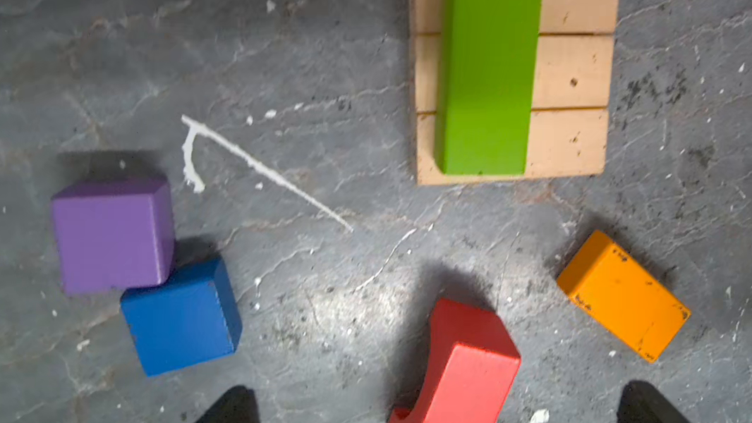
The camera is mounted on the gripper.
If you packed items into a bag while scanning the picture left to right, would the green block seen at (485,87) go in after the orange block seen at (607,284)? no
Would pulling the orange block seen at (607,284) toward the purple cube seen at (113,219) mean dragging it to the left in the image? yes
Project the centers of the purple cube seen at (113,219) and the green block seen at (485,87) onto the image's horizontal axis. Which end of the resulting interval, right or left, comes from the green block seen at (485,87)? right
Suppose the lens faces south horizontally: is the blue cube seen at (184,319) more to the west or east of the image centre? east
Right or left: which direction should I push the blue cube seen at (184,319) to close its gap with the photo's centre line? right
